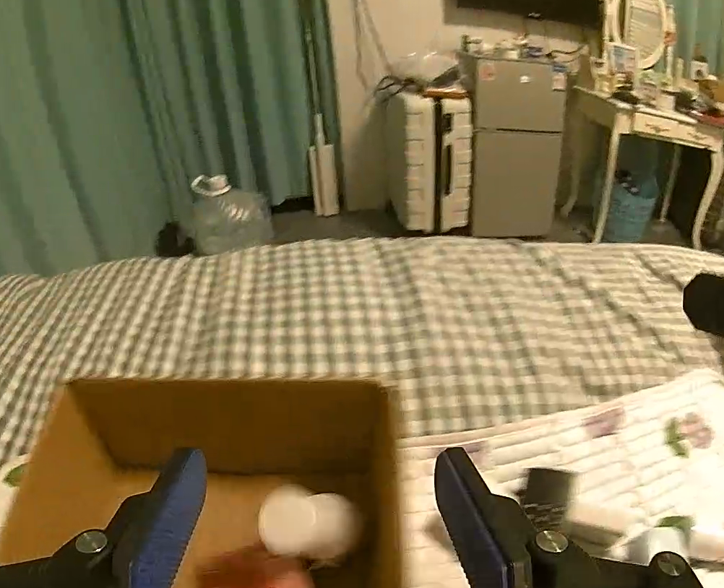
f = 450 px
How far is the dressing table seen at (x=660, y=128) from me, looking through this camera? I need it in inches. 59.9 in
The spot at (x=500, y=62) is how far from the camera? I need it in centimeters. 149.9 cm
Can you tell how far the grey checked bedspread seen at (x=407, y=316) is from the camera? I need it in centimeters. 42.9 cm
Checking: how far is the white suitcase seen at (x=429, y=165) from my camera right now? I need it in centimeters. 170.2 cm
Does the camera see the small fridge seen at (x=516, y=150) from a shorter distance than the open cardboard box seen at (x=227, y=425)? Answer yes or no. No
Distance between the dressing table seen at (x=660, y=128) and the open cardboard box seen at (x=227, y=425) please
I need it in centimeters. 205.0 cm
